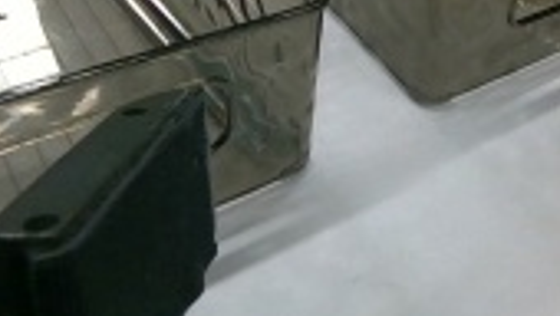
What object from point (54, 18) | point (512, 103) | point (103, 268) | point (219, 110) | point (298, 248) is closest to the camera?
point (103, 268)

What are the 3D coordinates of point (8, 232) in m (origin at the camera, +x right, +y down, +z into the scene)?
(-0.023, 0.006, 0.069)

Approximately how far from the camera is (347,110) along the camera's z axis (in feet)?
0.922

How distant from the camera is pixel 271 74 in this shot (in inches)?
8.45

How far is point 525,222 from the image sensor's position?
24.5cm

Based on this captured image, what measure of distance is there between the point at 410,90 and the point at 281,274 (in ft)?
0.315

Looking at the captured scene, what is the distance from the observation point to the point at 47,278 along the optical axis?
67 mm

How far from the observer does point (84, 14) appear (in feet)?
1.027

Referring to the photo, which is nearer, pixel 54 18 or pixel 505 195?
pixel 505 195

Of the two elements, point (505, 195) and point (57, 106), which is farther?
point (505, 195)

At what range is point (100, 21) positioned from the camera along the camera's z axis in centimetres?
31.1

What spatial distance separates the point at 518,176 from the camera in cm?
25.9

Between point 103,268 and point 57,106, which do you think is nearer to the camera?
point 103,268

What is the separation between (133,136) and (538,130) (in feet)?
0.729

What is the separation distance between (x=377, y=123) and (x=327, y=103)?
0.022m

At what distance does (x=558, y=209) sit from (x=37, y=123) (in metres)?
0.171

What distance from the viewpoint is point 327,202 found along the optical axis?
0.252 metres

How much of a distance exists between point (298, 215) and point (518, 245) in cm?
7.6

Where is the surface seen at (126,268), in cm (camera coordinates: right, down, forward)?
(-1.5, 1.1, 7.7)

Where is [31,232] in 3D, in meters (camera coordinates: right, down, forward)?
(-0.022, 0.006, 0.070)

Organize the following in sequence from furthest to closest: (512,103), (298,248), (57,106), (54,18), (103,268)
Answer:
(54,18) > (512,103) > (298,248) > (57,106) > (103,268)

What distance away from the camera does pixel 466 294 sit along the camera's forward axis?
0.227 metres
